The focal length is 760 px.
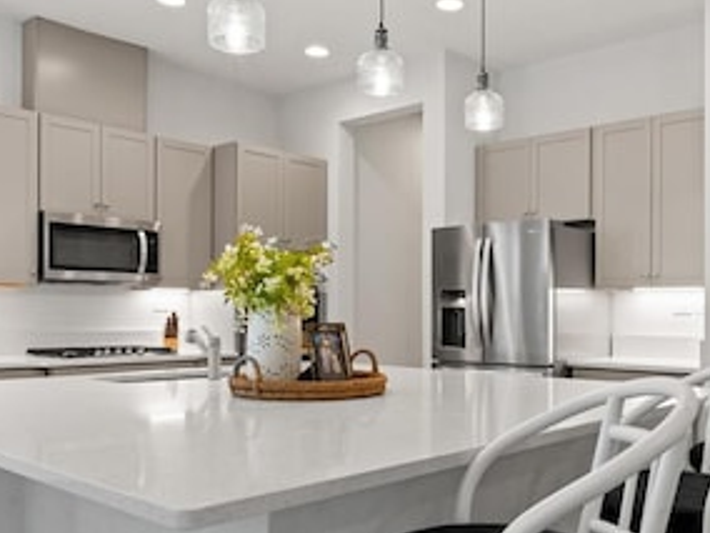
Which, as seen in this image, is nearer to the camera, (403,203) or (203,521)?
(203,521)

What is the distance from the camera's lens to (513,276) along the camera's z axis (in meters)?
4.41

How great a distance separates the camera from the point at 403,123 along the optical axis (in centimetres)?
607

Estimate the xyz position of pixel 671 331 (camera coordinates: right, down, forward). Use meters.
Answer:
(1.96, 0.40, 4.48)

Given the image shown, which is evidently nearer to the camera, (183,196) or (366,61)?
(366,61)

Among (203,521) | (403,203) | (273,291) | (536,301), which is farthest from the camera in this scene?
(403,203)

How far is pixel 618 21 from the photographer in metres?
4.49

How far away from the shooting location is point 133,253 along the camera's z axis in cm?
487

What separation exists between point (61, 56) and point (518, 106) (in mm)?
2943

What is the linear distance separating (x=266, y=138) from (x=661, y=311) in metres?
3.35

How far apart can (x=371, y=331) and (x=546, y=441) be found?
4372 mm

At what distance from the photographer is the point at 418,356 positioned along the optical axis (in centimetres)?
580

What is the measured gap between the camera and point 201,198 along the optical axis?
5.31 m

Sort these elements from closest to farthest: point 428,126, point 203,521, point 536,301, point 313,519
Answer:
point 203,521 → point 313,519 → point 536,301 → point 428,126

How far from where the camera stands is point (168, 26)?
484 cm

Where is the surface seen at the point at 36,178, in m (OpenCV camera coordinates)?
(-1.79, -0.48, 4.54)

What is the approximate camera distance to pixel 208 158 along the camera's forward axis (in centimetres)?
537

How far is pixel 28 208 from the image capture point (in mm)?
4497

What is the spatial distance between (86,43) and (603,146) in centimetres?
323

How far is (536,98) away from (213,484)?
4638 mm

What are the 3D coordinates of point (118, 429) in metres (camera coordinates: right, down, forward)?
(-0.48, 0.34, 1.59)

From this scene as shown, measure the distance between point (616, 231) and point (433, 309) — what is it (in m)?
1.26

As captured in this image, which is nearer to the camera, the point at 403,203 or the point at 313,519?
the point at 313,519
